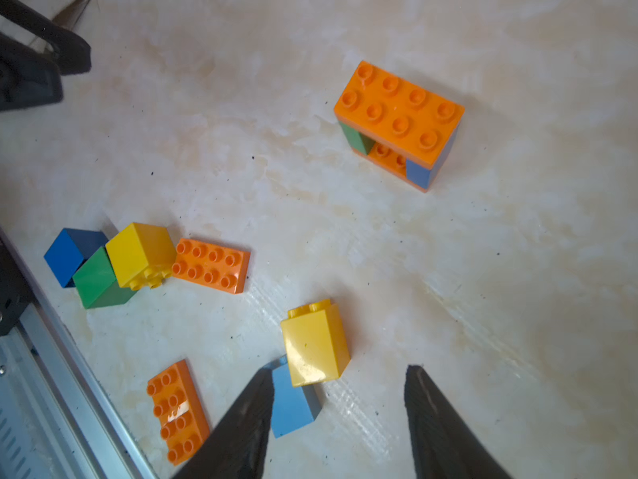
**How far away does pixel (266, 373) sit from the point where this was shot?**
3.7 in

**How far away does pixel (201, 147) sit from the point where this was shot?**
10.0 in

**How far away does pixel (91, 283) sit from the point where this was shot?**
9.3 in

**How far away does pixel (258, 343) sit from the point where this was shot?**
8.6 in

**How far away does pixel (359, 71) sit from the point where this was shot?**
5.9 in

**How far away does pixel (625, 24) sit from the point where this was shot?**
6.3 in

